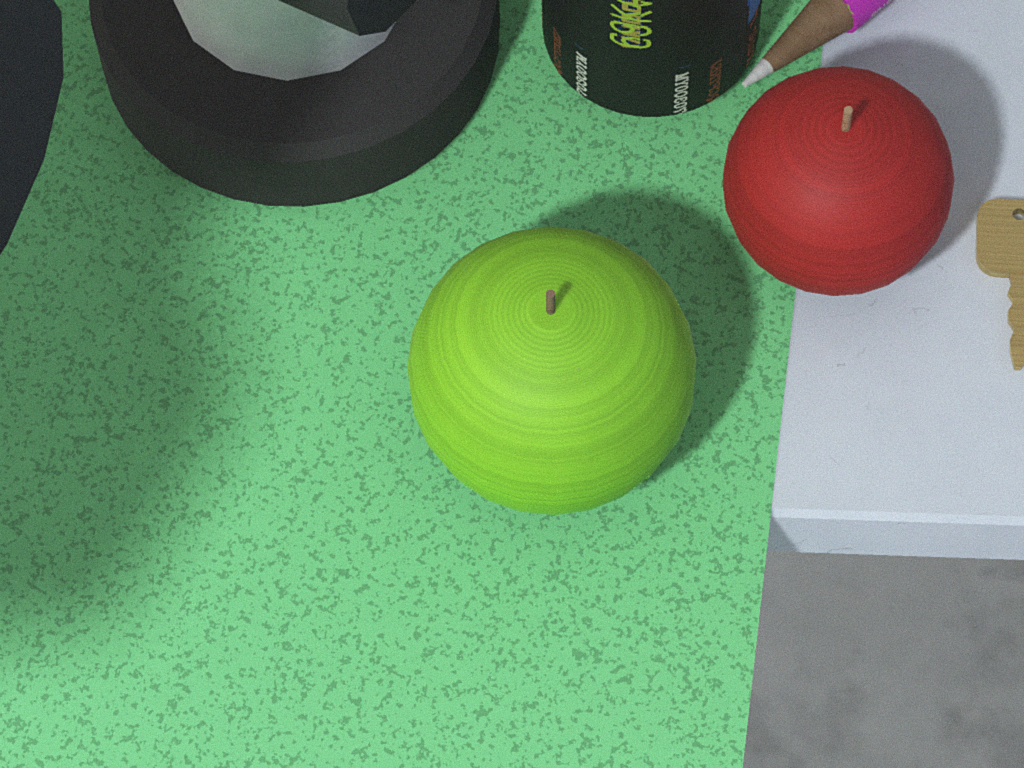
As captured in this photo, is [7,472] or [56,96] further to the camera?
[7,472]

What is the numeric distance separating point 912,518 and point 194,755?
214mm

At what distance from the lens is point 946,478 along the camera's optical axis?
36.45 inches

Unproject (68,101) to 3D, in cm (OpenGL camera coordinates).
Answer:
(-13.5, 8.6, -98.4)

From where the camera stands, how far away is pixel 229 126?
939 millimetres

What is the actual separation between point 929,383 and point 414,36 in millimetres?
182

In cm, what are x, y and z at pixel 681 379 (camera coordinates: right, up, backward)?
(4.6, 0.1, -88.2)

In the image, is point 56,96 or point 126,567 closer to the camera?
point 56,96

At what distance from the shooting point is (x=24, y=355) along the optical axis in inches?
37.31

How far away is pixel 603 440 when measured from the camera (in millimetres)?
869

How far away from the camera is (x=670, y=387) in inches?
34.56

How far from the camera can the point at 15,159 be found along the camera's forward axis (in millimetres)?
707

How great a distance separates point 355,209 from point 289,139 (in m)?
0.039

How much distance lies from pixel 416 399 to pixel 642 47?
12.9cm

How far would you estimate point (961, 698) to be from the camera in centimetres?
176.6

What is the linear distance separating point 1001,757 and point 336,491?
899 mm

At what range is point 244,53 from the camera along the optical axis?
93.7 cm

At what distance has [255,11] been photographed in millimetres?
914

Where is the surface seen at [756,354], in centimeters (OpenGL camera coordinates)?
(7.2, 0.9, -94.3)

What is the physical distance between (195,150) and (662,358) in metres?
0.163
